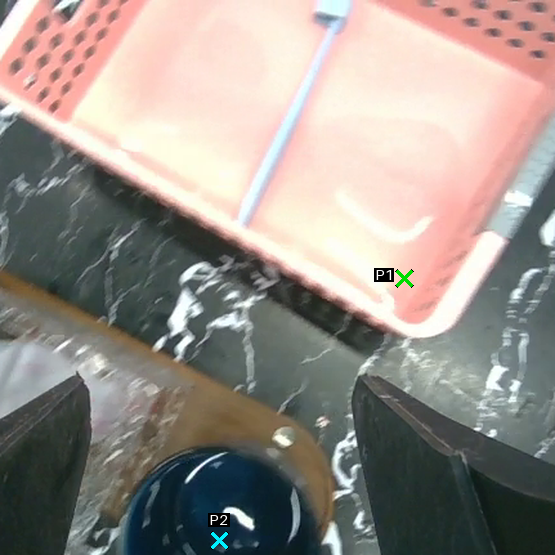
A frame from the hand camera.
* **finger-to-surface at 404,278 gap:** 23.7 cm
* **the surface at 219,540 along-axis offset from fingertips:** 2.0 cm
